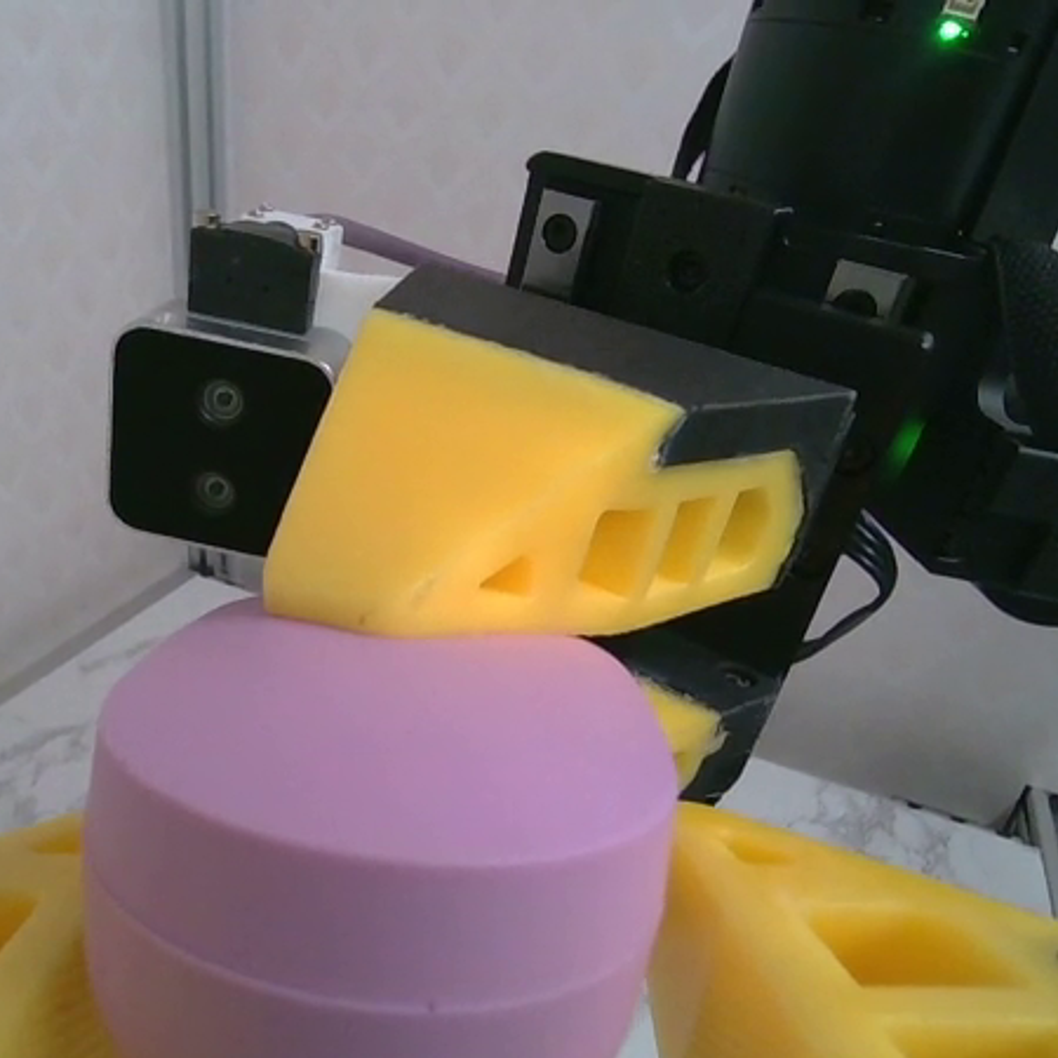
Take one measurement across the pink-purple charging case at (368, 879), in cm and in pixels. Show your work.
Actual span: about 3.7 cm
Opposite edges: (86, 851), (661, 909)
Apparent span = sqrt((661 - 86)^2 + (909 - 851)^2) = 578 px
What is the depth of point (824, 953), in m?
0.058
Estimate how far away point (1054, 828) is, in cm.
63.6
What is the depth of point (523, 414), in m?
0.082
